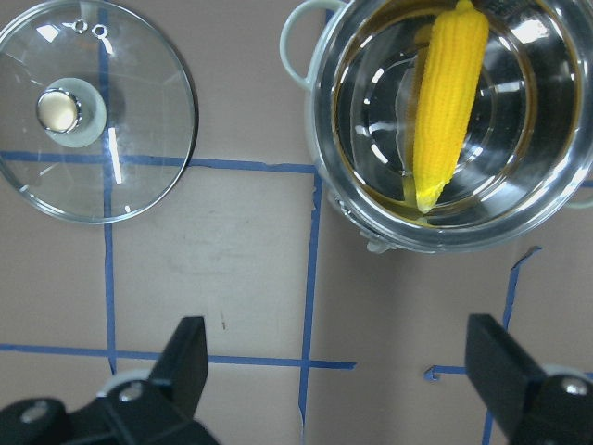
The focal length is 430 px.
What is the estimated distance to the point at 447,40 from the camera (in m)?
0.37

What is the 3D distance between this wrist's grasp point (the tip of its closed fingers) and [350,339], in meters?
0.39

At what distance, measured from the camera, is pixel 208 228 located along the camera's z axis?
0.50 meters

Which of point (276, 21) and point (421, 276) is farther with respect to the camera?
point (421, 276)

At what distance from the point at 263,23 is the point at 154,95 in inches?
5.55

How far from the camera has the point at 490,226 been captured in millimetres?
377

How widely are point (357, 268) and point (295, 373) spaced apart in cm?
15.5

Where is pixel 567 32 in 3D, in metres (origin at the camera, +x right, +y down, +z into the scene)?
(0.208, -0.148, 0.340)

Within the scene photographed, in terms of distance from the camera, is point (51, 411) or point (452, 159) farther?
point (452, 159)

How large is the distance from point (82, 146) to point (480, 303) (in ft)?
1.59

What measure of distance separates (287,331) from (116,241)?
0.753ft

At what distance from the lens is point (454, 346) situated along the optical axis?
53.2 cm

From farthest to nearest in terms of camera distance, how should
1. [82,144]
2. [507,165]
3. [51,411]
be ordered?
[82,144], [507,165], [51,411]

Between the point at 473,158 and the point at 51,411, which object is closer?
the point at 51,411

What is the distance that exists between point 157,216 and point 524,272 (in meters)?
0.44

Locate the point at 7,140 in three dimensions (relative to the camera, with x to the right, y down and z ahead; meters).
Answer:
(-0.332, -0.090, 0.483)

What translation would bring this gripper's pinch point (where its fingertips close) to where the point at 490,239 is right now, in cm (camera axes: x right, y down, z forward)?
(14.9, -2.2, 21.4)

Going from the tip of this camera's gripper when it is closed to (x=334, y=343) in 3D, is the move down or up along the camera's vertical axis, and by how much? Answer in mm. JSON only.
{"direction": "down", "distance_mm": 112}

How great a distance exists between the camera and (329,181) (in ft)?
1.17

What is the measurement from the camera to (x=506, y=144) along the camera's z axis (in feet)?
1.41

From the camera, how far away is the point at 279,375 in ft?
1.78

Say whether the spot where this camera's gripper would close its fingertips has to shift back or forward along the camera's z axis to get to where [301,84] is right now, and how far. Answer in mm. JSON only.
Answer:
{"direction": "forward", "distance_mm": 191}

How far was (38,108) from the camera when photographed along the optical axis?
1.362 ft

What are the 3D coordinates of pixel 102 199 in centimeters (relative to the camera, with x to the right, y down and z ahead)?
(-23.1, -2.4, 49.7)

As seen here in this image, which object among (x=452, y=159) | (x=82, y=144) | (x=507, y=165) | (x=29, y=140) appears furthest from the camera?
(x=29, y=140)

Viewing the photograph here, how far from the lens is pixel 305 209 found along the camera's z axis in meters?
0.50

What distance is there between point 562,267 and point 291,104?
1.213 ft
